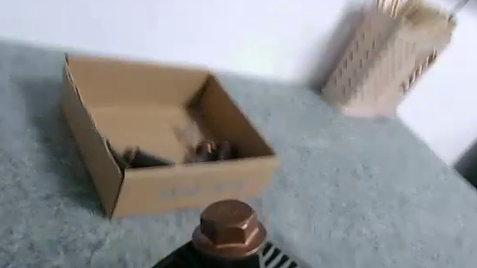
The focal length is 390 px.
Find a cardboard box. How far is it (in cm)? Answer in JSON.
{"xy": [122, 102], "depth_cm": 39.1}
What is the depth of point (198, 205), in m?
0.340
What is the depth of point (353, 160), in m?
0.527
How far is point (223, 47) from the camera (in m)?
0.511
